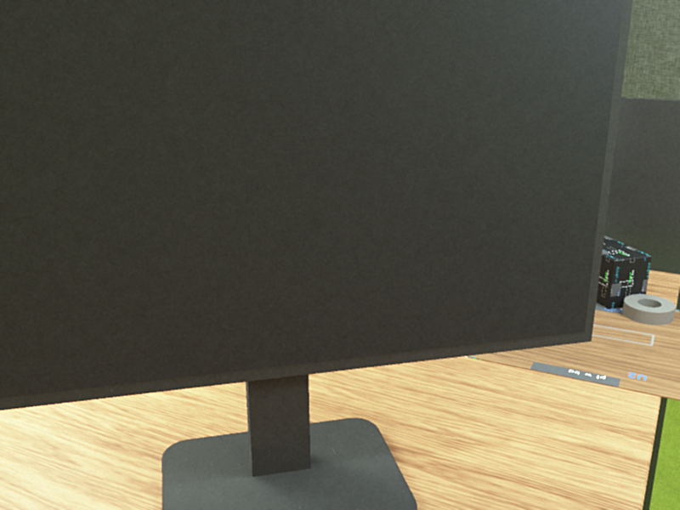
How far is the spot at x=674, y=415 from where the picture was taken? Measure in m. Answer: 2.53 metres.
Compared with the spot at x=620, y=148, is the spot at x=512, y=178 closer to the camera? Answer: Yep.
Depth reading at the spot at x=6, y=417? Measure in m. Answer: 0.78 metres.
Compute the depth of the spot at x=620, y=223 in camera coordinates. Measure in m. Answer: 1.33 metres.
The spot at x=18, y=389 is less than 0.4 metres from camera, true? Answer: Nope.
